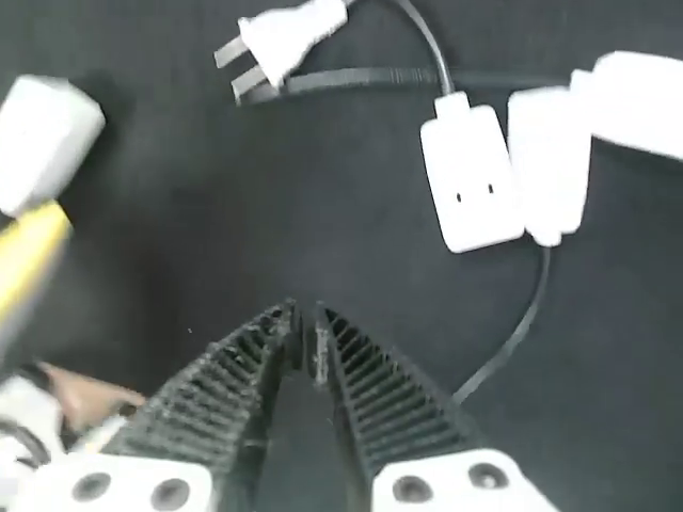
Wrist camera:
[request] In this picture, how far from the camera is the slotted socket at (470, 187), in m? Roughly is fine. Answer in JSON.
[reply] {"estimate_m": 0.18}
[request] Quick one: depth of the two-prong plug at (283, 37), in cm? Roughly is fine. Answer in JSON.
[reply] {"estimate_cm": 18}
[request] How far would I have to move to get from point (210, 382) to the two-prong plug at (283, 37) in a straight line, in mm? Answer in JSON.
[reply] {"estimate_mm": 136}
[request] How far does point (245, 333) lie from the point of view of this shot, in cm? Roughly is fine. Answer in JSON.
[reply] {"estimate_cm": 12}
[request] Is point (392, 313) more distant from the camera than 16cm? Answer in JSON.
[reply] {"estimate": true}
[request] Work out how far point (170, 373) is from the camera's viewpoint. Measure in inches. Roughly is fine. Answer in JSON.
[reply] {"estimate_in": 10}
